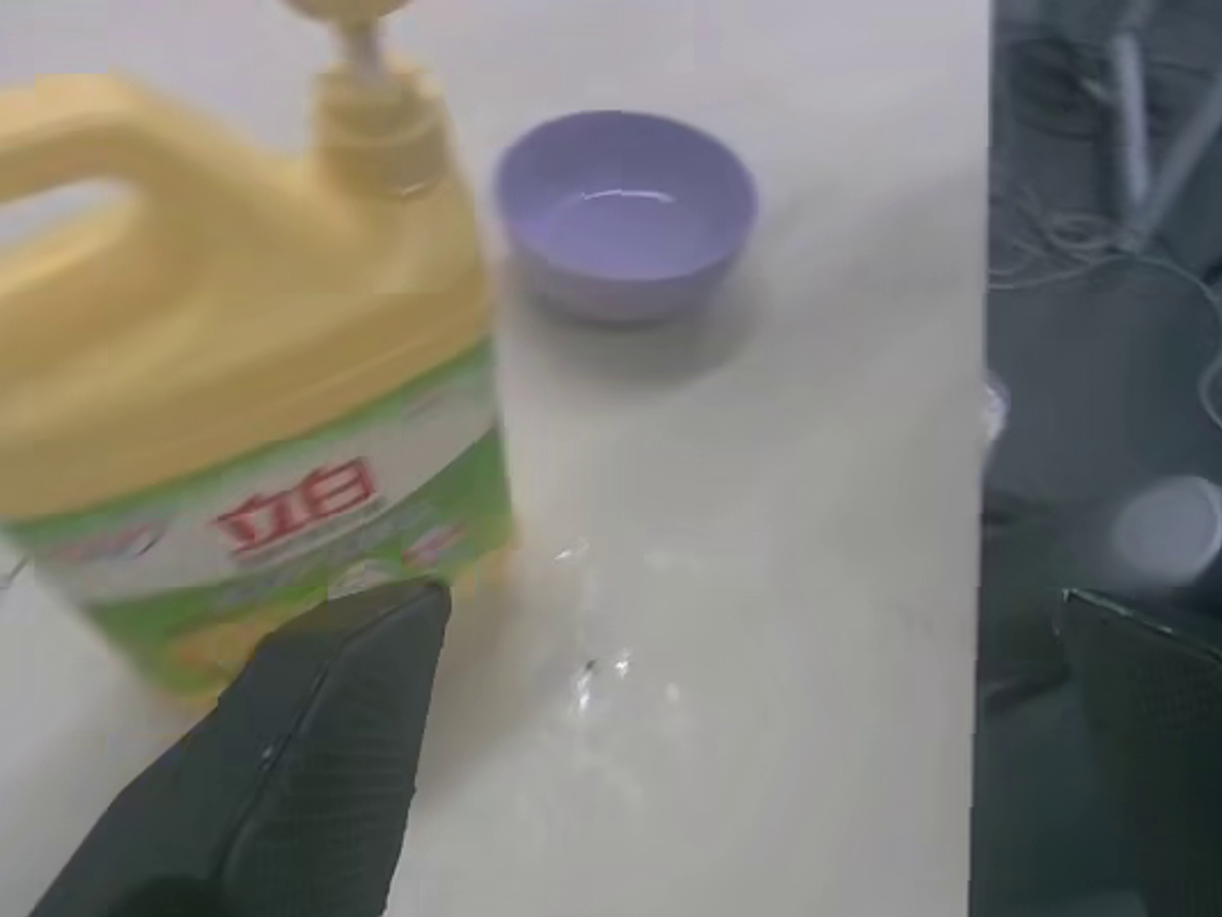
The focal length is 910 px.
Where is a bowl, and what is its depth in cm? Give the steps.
Pixel: (627, 207)
Opposite edges: (503, 216), (755, 216)
Size in the image = 755 − 503 = 252 px
True size ≈ 11.9 cm
Depth = focal length × true size / size in the image = 910 × 11.9 / 252 = 43.0 cm
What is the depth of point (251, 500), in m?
0.21
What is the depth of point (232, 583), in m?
0.23
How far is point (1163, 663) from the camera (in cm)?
8.2
